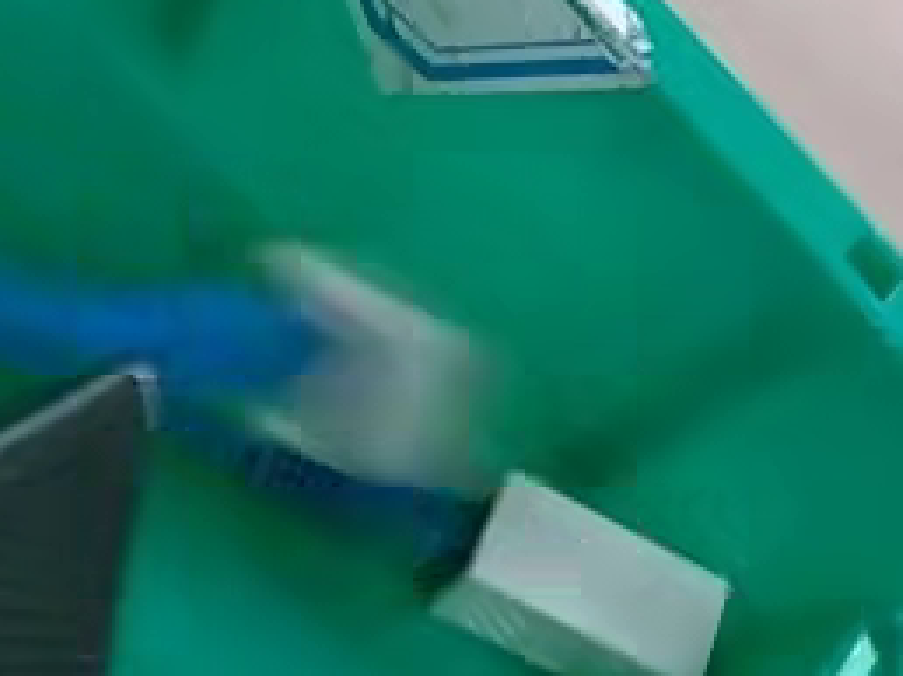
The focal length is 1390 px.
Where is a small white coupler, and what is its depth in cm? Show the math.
Location: (575, 593)
Edges: (474, 543), (709, 661)
Span in pixels = sqrt((709 - 474)**2 + (661 - 543)**2) = 263 px
Actual span ~ 3.7 cm
Depth = focal length * actual span / span in pixels = 1390 * 3.7 / 263 = 19.6 cm
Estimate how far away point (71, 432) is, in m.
0.08
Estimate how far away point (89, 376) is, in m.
0.09
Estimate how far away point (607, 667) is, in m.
0.20
